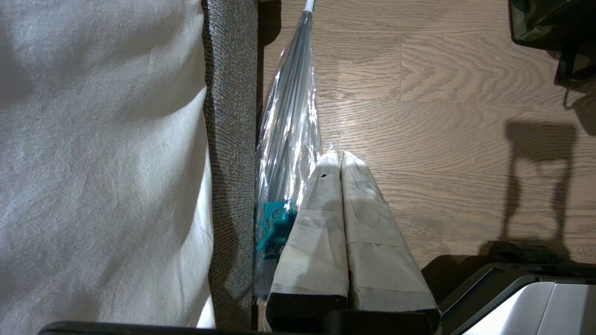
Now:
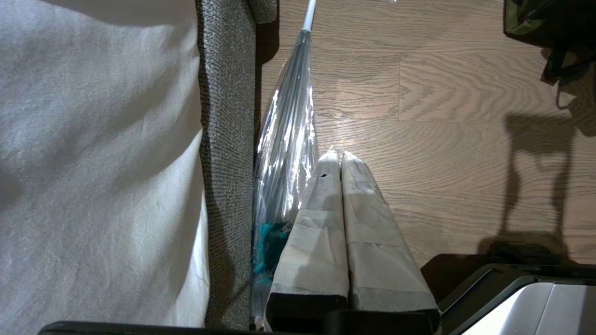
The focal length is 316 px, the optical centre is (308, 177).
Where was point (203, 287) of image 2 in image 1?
[207, 240]
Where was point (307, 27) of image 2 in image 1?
[308, 8]
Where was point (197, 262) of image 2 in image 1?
[201, 215]
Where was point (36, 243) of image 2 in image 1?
[46, 145]
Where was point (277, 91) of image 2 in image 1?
[279, 72]
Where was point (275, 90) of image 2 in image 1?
[277, 72]
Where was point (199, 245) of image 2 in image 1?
[203, 198]
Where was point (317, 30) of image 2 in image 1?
[319, 12]
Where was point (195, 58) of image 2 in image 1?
[199, 14]
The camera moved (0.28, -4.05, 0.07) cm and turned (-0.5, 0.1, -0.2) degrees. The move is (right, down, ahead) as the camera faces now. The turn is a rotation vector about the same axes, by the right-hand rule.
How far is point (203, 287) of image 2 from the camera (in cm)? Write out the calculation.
Same point in image 1: (207, 240)
Lens distortion: small
Without the rotation = (207, 240) rotated by (0.5, -0.1, 0.2) degrees = (206, 237)
Parallax in y = 237 - 287 = -50 px
Pixels from centre = 237 - 177 = 60 px
Depth = (focal length * move down - pixels from centre * move ahead) / parallax = (316 * (-4.05) - 60 * 0.07) / (-50) = (-1279.8 - 4.2) / (-50) = -1284 / (-50) = 25.7 cm
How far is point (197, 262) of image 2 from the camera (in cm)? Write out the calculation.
Same point in image 1: (201, 215)
Lens distortion: small
Without the rotation = (201, 215) rotated by (0.5, -0.1, 0.2) degrees = (200, 212)
Parallax in y = 212 - 262 = -50 px
Pixels from centre = 212 - 177 = 35 px
Depth = (focal length * move down - pixels from centre * move ahead) / parallax = (316 * (-4.05) - 35 * 0.07) / (-50) = (-1279.8 - 2.45) / (-50) = -1282.25 / (-50) = 25.6 cm
